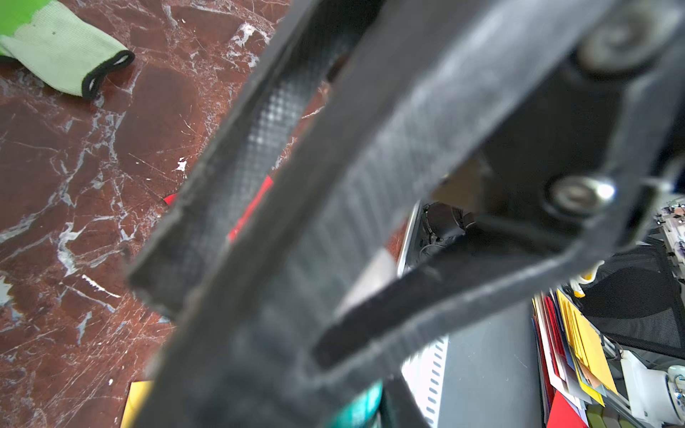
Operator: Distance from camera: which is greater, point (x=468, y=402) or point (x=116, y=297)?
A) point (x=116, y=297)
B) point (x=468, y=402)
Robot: B)
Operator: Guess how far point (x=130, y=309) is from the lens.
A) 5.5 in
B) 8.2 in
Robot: B)
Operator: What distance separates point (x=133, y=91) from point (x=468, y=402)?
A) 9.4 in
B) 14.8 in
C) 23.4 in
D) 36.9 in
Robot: C)
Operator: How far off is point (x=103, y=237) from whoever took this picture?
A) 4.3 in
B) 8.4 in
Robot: B)
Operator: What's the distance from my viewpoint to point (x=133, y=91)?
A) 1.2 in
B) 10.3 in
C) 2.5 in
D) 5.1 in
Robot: B)
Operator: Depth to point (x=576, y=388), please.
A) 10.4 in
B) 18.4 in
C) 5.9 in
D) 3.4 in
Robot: B)
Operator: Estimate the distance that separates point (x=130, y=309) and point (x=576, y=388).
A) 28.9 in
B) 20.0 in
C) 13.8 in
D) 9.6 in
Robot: A)
